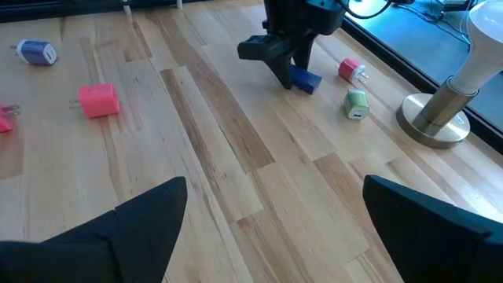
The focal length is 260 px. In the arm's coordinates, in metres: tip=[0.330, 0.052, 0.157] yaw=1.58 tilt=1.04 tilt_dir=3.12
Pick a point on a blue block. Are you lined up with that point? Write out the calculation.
Blue block: at (306, 81)
Going straight down, the gripper lands at: (260, 274)
Error right in the picture ≈ 0.078 m
Error up in the picture ≈ 0.282 m
Picture right, in the arm's axes = (cos(yaw), sin(yaw)) = (cos(1.58), sin(1.58)) = (-0.009, 1.000)
Picture up, in the arm's axes = (-sin(yaw), cos(yaw)) = (-1.000, -0.009)
Move = error right · picture right + error up · picture up = 0.078 · (-0.009, 1.000) + 0.282 · (-1.000, -0.009) = (-0.283, 0.075) m
Goal = tip + move = (0.330, 0.052) + (-0.283, 0.075) = (0.047, 0.127) m
Length of the move = √((-0.283)² + 0.075²) = 0.293 m
Lined up (within 0.02 m)? 0.293 ≥ 0.02, so no
